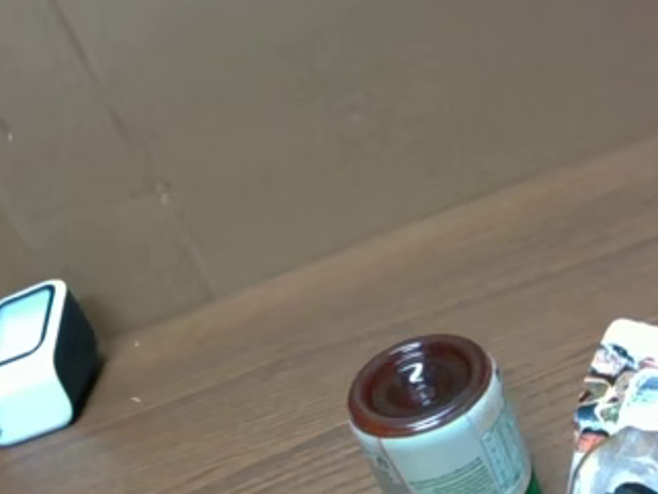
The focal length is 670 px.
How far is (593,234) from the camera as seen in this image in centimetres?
47.9

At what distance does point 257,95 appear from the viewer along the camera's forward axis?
22.47 inches

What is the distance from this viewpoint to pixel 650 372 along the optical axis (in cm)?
29.6

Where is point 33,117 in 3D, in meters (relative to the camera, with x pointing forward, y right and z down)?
(0.577, -0.262, -0.115)

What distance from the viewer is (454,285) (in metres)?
0.494

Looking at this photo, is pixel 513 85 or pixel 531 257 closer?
pixel 531 257

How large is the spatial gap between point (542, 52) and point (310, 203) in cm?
23.1

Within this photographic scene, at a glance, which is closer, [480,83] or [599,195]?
[599,195]

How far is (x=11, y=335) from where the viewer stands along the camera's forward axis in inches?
21.98

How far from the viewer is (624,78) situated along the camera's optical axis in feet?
1.869

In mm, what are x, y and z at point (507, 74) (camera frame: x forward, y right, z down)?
(567, 147, -142)

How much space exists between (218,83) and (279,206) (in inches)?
4.81

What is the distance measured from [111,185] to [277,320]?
0.665 ft

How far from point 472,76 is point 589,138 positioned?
11.7 cm

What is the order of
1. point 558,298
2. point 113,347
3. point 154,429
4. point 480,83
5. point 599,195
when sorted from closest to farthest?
1. point 558,298
2. point 154,429
3. point 599,195
4. point 480,83
5. point 113,347

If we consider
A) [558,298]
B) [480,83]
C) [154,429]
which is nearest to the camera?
[558,298]

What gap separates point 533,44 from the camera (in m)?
0.557

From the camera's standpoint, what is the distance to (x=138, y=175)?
599mm

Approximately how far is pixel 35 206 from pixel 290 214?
0.787ft

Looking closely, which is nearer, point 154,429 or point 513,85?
point 154,429

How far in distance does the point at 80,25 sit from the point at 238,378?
319 mm

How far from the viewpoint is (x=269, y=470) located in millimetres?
390

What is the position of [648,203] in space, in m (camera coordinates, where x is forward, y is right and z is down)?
(0.486, 0.225, -0.030)
